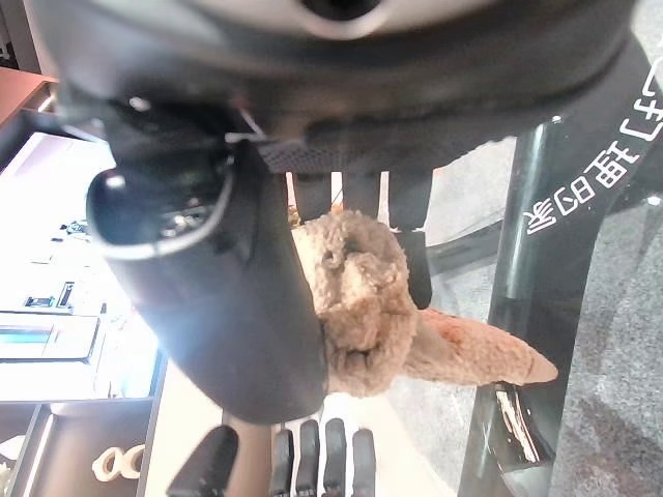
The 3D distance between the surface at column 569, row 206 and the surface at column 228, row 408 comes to 286 millimeters.
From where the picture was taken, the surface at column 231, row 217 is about 54 millimeters away.
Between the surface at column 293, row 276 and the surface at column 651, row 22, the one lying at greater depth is the surface at column 651, row 22.
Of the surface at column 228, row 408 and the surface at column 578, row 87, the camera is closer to the surface at column 578, row 87.
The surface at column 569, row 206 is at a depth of 250 millimeters.
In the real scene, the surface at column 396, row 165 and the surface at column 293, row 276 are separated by 38 millimeters, point to point.
